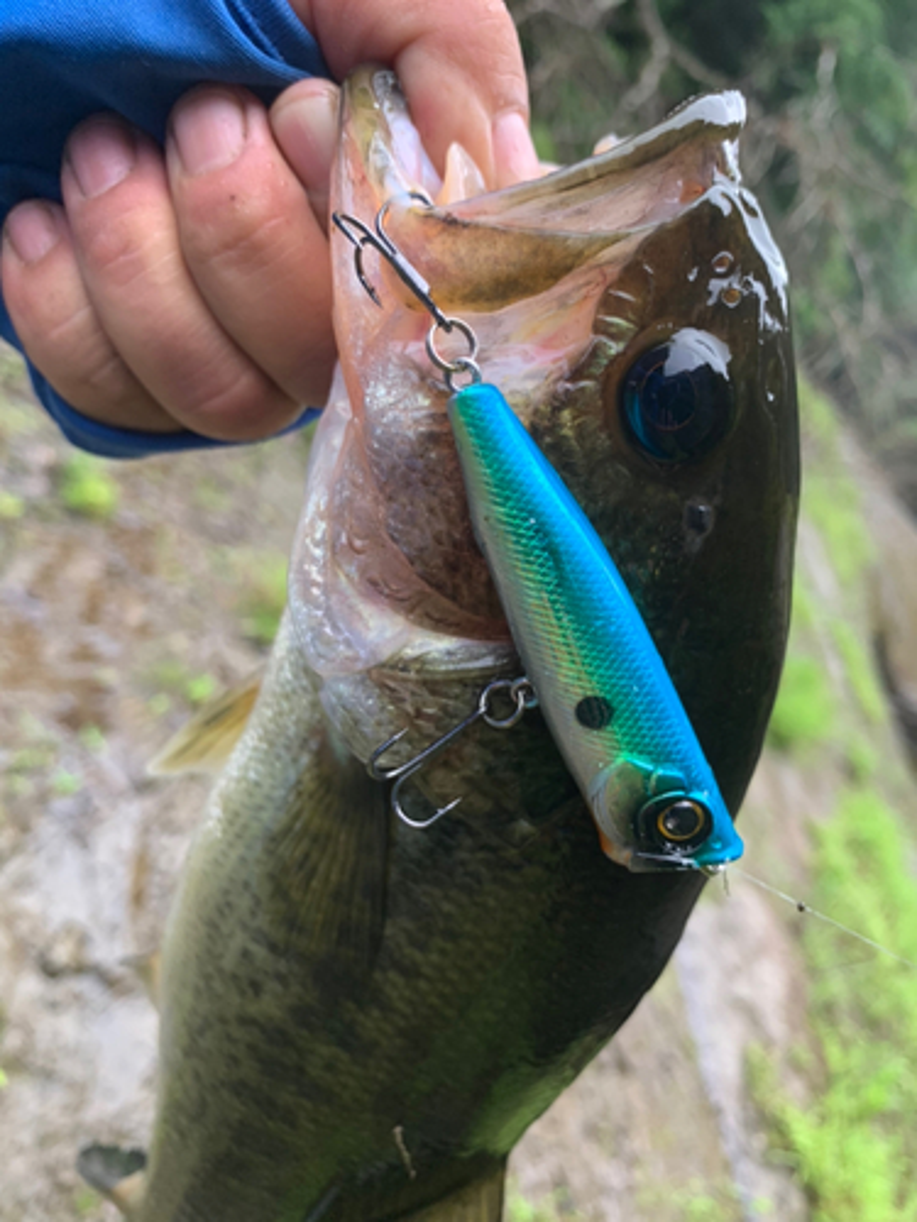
real length of the fishing lure at pixel 568,626 in mm? Format: JSON
Answer: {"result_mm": 88}
